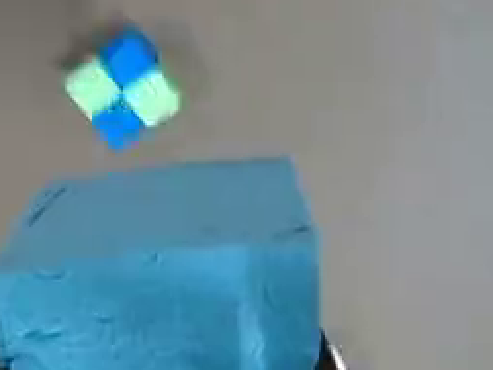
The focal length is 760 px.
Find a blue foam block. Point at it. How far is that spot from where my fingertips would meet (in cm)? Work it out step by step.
Where the fingertips would meet: at (178, 347), depth ≈ 15.6 cm
Blue foam block: at (145, 298), depth ≈ 12.4 cm
Forward = object depth - fingertip depth = 12.4 - 15.6 = -3.2 cm
Right of the fingertips ≈ -0.4 cm
Down from the fingertips ≈ -1.9 cm
Total distance = √(forward² + right² + down²) = √((-3.2)² + (-0.4)² + (-1.9)²) = 3.7 cm
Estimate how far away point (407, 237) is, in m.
0.375
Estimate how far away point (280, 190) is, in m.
0.144
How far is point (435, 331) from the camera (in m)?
0.388
